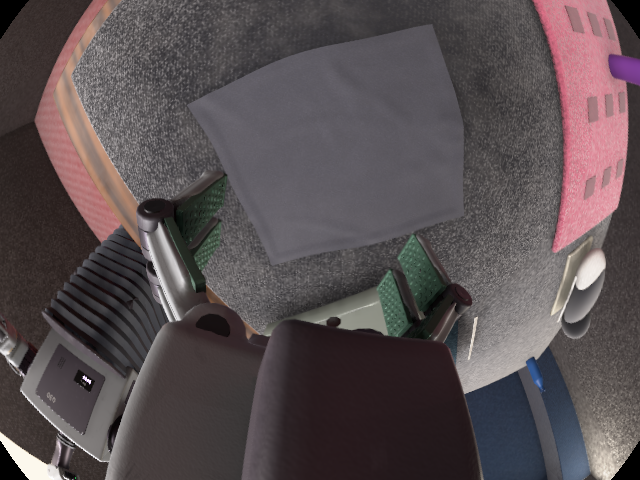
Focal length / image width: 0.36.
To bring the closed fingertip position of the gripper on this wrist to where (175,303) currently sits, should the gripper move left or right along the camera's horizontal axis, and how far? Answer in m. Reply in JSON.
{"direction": "left", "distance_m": 0.035}

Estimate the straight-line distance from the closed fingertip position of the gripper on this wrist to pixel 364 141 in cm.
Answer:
16.3

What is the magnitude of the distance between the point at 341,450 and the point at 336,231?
29.8 cm

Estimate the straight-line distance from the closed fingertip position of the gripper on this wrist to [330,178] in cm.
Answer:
15.3

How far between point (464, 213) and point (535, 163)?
0.530ft

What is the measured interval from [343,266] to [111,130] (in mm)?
441

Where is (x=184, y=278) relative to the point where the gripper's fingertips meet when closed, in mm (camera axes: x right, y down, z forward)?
(-33, 11, -82)

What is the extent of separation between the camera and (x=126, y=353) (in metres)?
0.38

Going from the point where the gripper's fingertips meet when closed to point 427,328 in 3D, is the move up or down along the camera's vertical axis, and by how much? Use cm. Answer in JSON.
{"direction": "down", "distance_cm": 3.1}

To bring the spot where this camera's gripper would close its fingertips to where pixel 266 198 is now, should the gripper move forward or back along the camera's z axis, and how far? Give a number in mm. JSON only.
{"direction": "forward", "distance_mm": 150}

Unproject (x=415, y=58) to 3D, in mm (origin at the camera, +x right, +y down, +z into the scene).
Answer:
(105, -200, 179)

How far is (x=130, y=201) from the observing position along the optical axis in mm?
315

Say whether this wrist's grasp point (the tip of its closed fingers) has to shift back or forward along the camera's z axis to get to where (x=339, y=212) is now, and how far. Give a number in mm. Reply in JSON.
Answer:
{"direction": "forward", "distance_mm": 159}

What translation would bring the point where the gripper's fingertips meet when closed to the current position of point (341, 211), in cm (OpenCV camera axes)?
(3.3, -3.6, 15.8)

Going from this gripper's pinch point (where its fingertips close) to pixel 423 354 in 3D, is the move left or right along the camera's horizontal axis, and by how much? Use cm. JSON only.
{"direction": "right", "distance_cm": 2.1}

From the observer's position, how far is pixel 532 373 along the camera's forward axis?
666mm

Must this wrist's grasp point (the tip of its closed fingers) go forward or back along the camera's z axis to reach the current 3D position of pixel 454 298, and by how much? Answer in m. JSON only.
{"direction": "back", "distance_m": 0.047}

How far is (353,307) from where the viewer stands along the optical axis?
0.32 metres

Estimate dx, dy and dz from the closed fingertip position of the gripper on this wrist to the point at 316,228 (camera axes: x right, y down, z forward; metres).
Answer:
(0.000, -0.015, 0.174)

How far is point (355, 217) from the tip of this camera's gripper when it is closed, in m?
0.17
